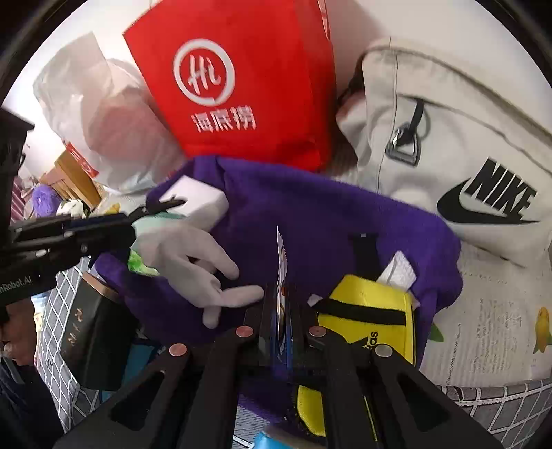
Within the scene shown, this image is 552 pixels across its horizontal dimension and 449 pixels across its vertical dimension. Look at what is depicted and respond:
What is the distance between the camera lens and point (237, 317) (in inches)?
6.91

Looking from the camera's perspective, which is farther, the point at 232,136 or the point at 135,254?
the point at 232,136

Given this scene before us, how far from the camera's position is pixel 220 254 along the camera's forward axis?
17.6 cm

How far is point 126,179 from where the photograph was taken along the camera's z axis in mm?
285

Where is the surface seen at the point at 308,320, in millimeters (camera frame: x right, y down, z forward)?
(12, 37, 87)

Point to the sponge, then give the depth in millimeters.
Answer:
[200, 200], 224 millimeters

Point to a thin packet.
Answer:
[281,263]

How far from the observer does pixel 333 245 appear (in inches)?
7.93

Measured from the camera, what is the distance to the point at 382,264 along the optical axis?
179mm

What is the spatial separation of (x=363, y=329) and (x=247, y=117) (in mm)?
225

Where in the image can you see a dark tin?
(93, 332)

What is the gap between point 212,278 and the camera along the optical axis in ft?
0.53

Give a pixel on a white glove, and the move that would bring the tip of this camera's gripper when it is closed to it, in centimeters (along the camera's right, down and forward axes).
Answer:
(186, 256), offset (-7.9, -1.9, 3.5)

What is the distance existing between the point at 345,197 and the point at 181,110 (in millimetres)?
234

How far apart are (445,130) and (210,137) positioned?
0.884 ft

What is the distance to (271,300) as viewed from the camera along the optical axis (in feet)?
0.33

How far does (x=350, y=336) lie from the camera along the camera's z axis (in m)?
0.12

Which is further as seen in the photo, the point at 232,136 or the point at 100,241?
the point at 232,136

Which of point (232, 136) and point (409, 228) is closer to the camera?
point (409, 228)

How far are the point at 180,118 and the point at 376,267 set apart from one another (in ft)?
0.98

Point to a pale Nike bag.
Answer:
(466, 155)

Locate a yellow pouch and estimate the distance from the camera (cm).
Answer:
(366, 311), 12.2 cm

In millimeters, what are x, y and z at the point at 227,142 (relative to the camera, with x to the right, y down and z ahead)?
(-68, -119, 247)
